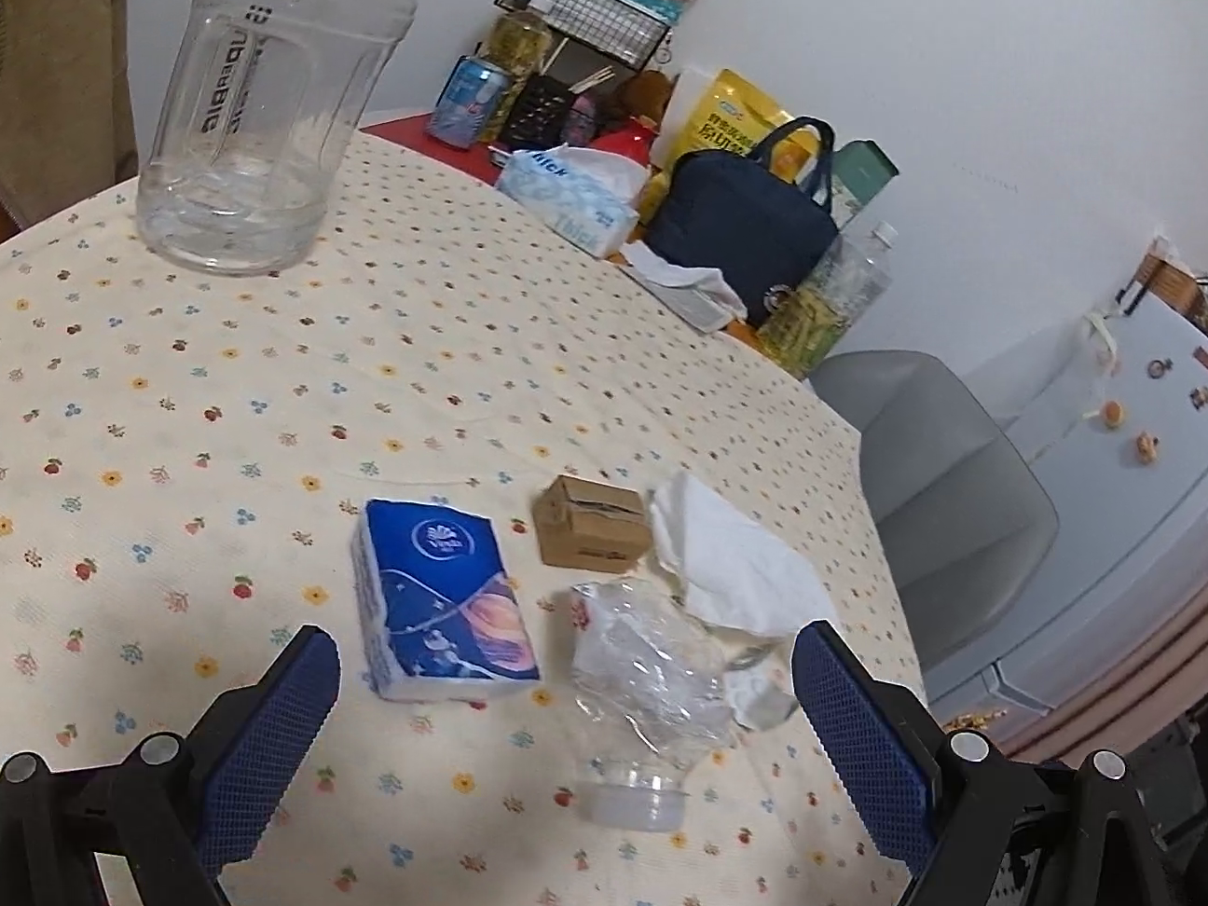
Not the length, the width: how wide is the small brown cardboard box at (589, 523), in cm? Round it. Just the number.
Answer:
5
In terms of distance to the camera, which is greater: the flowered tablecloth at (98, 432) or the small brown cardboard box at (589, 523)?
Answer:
small brown cardboard box
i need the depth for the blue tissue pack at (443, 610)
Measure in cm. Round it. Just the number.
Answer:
18
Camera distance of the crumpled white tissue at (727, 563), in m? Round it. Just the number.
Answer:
0.27
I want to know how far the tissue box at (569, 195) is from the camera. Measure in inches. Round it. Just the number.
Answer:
21
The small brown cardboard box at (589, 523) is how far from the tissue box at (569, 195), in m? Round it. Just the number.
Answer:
0.41
